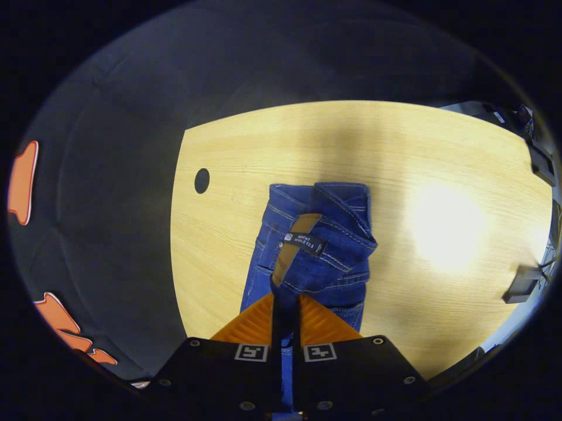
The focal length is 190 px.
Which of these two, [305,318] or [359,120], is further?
[359,120]

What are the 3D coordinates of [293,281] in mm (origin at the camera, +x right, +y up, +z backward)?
(9, -59, -130)

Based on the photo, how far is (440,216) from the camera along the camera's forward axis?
141 mm

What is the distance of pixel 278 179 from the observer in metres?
0.26

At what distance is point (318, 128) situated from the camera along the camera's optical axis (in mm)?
221

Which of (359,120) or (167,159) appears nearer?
(359,120)

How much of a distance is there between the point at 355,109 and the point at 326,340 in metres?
0.26

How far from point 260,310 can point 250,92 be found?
2.035 feet

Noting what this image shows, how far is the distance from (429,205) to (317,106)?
0.20m

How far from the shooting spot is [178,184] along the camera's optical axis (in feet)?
1.42

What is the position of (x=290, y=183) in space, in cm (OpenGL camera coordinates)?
(1.3, 4.0, -24.4)

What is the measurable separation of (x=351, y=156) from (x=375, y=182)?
0.04 meters

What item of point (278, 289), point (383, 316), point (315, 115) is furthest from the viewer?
point (315, 115)

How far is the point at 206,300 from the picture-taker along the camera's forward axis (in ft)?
1.23

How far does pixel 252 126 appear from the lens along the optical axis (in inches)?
11.33

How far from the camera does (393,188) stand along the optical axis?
0.17 meters

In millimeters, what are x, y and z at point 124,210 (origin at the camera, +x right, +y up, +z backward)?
(-405, 5, -365)

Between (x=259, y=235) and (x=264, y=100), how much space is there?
19.40 inches

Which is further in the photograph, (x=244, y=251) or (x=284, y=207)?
(x=244, y=251)

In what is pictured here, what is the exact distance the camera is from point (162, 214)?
1.567ft

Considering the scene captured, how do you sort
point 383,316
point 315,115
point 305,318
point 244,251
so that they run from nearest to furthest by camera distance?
point 305,318 < point 383,316 < point 315,115 < point 244,251

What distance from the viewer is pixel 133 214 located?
0.39m

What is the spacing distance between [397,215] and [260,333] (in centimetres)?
17.3
